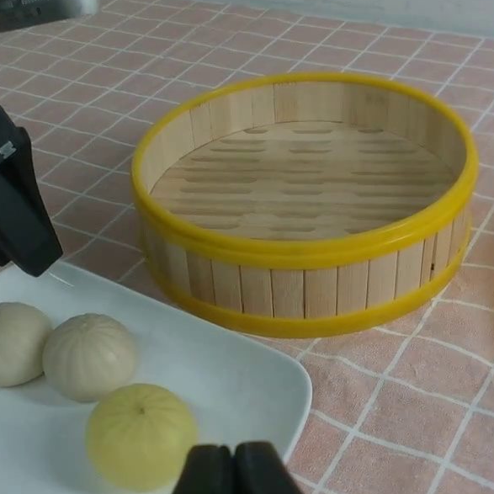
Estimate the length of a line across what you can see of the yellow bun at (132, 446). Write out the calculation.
Actual span ~ 5.4 cm
Edges: (111, 485), (166, 389)
Apparent span = sqrt((166 - 111)**2 + (485 - 389)**2) = 111 px
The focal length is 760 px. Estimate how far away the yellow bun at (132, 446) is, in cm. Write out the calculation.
Depth = focal length * actual span / apparent span = 760 * 5.4 / 111 = 37.0 cm
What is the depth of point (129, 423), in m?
0.37
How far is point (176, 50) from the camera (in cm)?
75.0
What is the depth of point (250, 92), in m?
0.55
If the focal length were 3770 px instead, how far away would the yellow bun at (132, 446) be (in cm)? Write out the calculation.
Depth = focal length * actual span / apparent span = 3770 * 5.4 / 111 = 183.4 cm
